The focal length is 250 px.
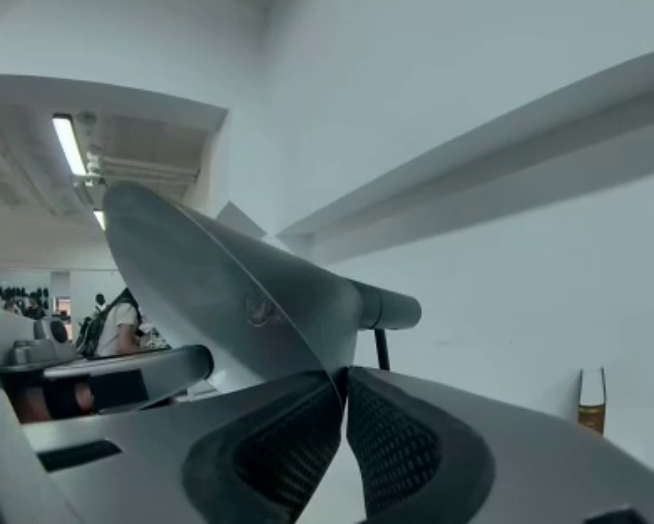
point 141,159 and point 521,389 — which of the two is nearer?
point 521,389

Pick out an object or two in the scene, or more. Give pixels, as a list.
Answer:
- lamp shade (219, 273)
- book (594, 400)

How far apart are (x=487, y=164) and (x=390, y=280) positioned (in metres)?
0.43

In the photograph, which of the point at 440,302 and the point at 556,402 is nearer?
the point at 556,402

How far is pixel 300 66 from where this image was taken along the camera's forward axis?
89.0 cm

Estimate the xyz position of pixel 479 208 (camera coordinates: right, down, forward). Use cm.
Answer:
(36.7, -12.7, 53.8)

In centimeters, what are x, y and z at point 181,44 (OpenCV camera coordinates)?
(-79.7, -112.0, 97.7)

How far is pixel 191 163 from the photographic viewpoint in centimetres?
303.0

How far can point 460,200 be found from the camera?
57.5cm

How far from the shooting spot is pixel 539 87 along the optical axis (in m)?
0.28

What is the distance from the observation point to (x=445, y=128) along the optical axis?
437 millimetres

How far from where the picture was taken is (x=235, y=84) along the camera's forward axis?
113.6 centimetres

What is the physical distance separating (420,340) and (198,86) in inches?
57.33

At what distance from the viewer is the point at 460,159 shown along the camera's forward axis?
1.722 ft

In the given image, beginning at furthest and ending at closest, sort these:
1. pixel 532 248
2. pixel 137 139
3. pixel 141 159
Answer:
pixel 141 159 → pixel 137 139 → pixel 532 248

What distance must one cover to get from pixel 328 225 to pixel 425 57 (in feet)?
2.17

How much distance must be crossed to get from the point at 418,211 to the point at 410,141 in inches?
8.88

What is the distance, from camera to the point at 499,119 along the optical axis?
359 mm
